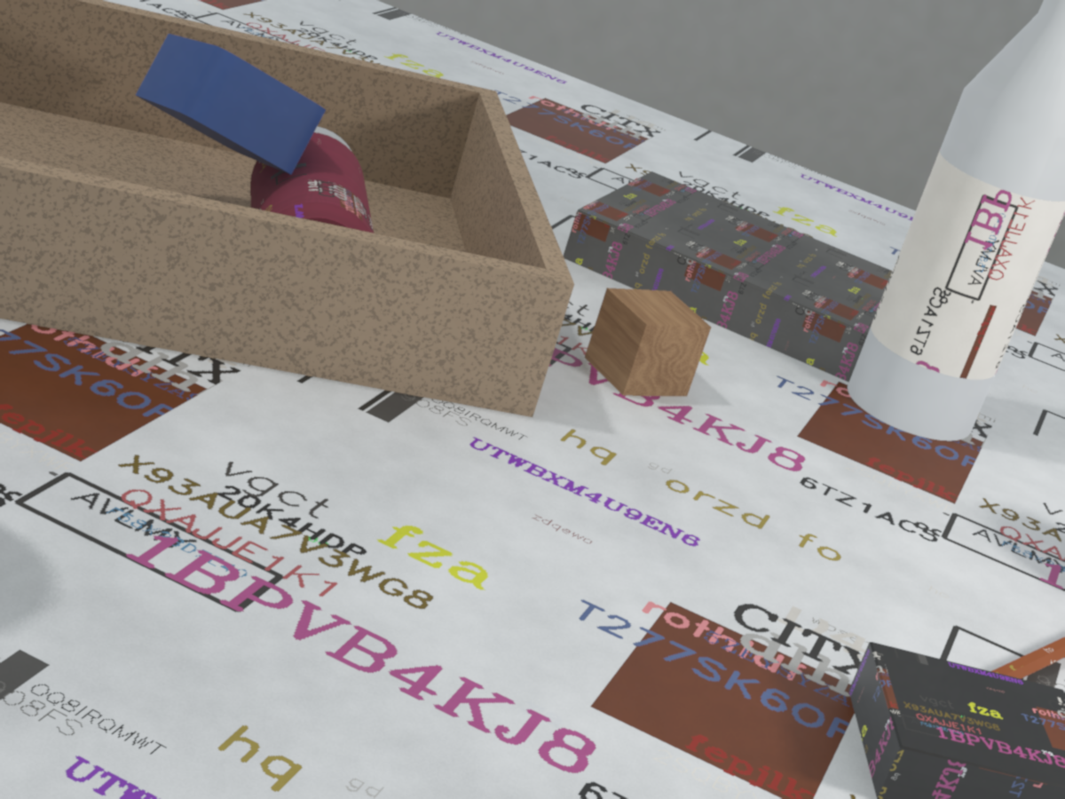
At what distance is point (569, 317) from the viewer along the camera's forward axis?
107.0 cm

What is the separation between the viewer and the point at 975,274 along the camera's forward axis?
40.00 inches

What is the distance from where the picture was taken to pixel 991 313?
40.43 inches

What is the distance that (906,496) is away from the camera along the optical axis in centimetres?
97.8

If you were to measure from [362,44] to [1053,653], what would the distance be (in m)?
0.81

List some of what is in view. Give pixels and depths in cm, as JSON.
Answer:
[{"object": "book", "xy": [733, 269], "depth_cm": 112.3}, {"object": "block", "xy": [647, 343], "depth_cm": 98.1}]

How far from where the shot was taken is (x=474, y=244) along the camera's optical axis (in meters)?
1.09

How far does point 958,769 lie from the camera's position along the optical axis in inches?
27.94

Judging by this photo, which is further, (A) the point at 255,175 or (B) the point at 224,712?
(A) the point at 255,175

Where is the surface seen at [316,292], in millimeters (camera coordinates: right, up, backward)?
(-103, 51, -888)

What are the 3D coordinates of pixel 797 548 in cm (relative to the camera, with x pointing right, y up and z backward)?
(12.7, -7.1, -88.9)

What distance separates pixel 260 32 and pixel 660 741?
0.85m

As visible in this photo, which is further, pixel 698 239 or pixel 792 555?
pixel 698 239

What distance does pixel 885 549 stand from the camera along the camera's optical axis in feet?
3.00

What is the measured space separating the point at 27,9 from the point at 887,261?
2.023ft

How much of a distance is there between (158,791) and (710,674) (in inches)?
9.95

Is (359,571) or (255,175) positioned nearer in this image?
(359,571)

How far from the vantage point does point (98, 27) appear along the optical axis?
3.616ft
